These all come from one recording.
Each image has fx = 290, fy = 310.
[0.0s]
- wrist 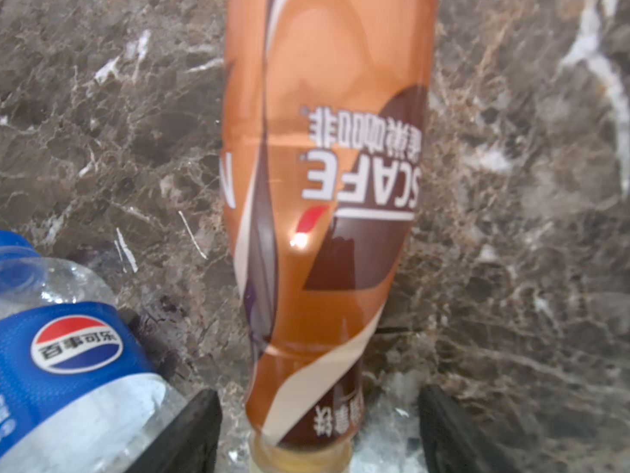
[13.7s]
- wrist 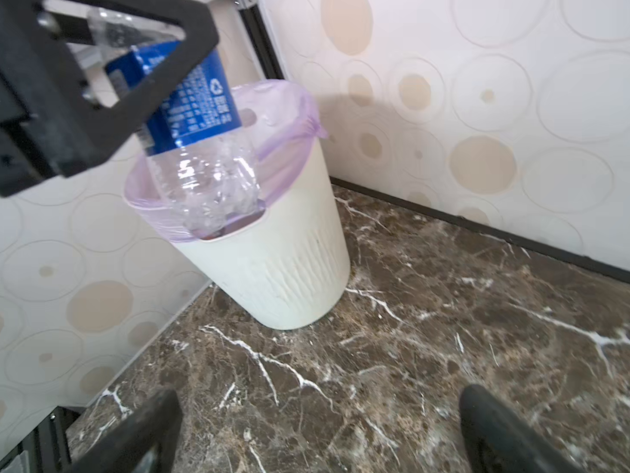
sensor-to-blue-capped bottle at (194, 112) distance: 5.7 in
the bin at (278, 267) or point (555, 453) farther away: the bin at (278, 267)
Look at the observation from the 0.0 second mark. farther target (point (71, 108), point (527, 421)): point (71, 108)
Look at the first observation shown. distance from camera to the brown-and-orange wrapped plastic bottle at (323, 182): 2.4 in
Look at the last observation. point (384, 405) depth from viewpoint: 15.1 in
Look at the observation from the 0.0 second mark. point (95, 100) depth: 6.7 in
